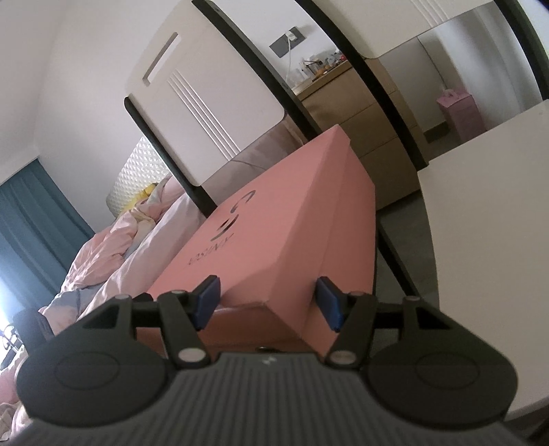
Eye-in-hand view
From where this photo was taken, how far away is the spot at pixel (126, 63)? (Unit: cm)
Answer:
130 cm
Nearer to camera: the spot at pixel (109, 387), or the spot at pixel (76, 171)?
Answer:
The spot at pixel (109, 387)
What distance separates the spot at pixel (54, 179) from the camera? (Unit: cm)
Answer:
242 cm
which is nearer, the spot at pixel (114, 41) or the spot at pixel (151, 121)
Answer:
The spot at pixel (151, 121)
